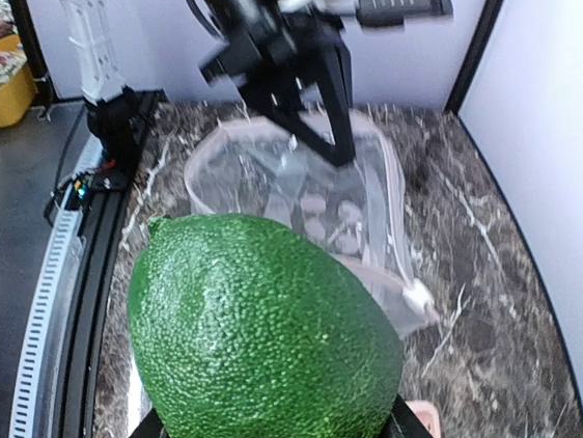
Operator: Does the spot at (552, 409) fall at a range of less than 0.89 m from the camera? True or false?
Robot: True.
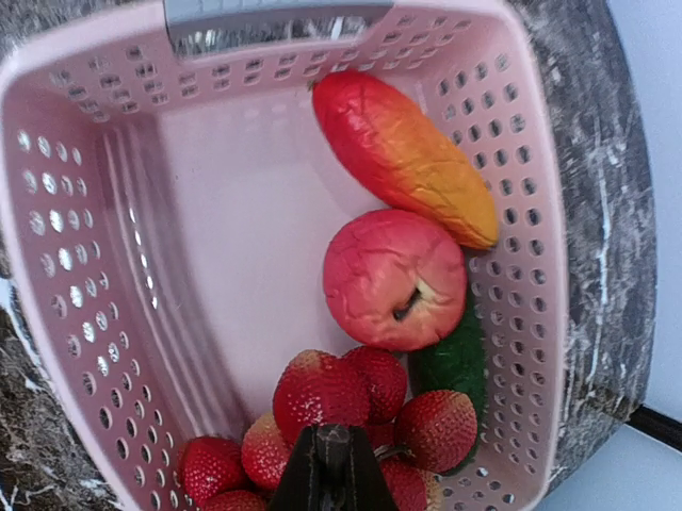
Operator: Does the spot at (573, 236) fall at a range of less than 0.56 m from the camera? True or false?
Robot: True.
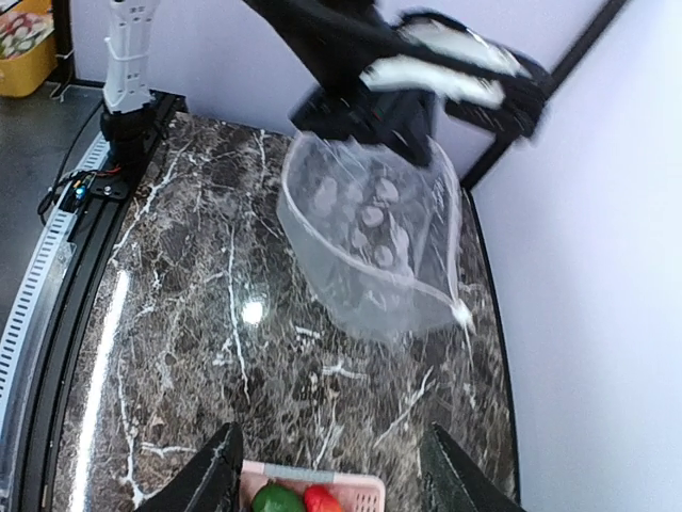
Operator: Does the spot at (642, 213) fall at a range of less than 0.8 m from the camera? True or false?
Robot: True.
